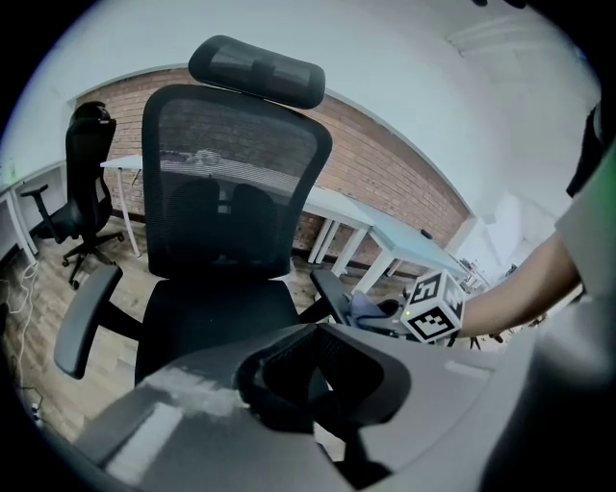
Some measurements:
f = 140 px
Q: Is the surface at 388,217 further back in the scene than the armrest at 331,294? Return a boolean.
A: true
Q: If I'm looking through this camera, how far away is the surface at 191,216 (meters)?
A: around 0.300 m
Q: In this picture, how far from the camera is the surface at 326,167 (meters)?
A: around 1.046 m
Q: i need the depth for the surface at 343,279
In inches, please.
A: around 59.2 in
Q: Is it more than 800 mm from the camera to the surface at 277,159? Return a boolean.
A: false
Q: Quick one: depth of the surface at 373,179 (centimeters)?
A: around 114.4 cm
